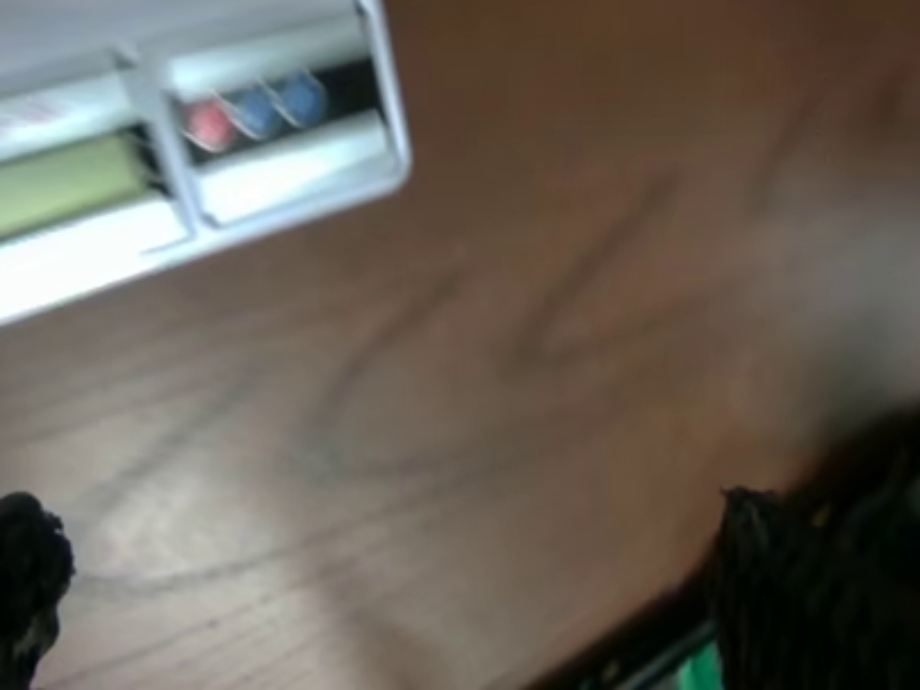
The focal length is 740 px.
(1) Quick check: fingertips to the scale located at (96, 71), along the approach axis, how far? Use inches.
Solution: 5.5
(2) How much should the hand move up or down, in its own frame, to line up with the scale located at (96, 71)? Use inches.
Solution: 1.4 up
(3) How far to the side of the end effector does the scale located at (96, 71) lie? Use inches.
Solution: 3.3 to the left
